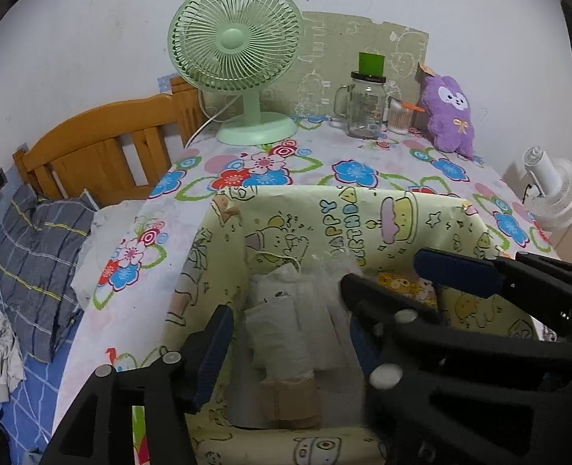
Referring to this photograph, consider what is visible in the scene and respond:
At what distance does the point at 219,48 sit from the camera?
0.939 feet

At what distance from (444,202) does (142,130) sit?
0.716 metres

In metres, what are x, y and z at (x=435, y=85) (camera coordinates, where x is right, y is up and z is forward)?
(0.356, 0.361, 0.436)

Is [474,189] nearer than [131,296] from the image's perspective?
No

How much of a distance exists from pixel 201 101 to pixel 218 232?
539mm

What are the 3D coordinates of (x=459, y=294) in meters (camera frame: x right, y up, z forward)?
(0.133, -0.045, 0.150)

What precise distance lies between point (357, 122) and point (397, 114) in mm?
133

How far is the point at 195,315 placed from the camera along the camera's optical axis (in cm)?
11.1

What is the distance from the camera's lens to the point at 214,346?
8.3 centimetres

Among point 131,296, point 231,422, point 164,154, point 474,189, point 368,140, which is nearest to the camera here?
point 231,422

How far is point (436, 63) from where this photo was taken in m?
0.438

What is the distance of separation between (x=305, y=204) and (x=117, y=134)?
0.702 metres

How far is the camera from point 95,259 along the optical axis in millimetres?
354

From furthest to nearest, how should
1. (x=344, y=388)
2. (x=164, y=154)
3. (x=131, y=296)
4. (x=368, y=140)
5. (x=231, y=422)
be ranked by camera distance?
(x=164, y=154), (x=368, y=140), (x=131, y=296), (x=344, y=388), (x=231, y=422)

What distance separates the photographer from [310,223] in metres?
0.175

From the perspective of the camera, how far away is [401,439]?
3.4 centimetres

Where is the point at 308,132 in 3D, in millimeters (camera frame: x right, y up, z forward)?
(48, 217, 501)

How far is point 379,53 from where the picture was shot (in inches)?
17.81

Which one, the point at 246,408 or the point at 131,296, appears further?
the point at 131,296

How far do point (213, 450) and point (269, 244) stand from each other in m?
0.150

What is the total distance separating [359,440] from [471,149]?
63.8 cm

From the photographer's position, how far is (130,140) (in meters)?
0.600

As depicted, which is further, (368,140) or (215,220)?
(368,140)
